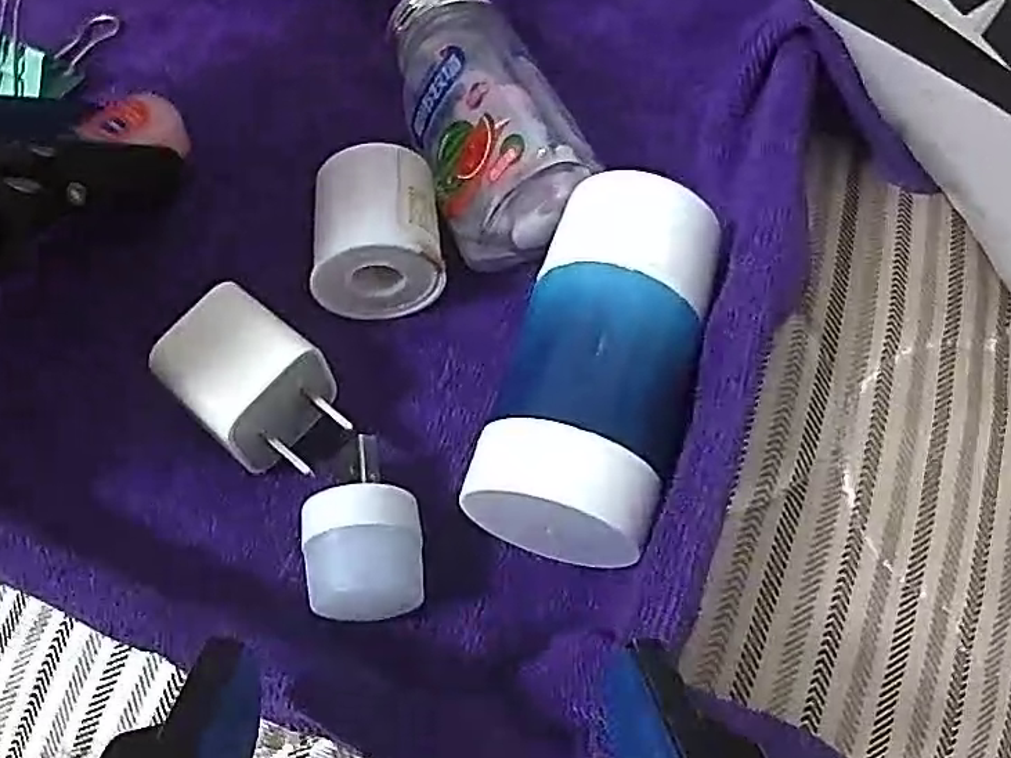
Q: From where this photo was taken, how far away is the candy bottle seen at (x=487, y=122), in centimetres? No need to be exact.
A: 18 centimetres
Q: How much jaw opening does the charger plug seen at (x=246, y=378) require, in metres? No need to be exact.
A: 0.04 metres
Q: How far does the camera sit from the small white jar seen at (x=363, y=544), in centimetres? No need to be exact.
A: 16 centimetres
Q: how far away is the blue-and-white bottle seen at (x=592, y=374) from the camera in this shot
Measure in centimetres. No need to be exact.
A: 15 centimetres
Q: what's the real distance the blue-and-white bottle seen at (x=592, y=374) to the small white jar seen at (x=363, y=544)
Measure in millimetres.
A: 52 millimetres
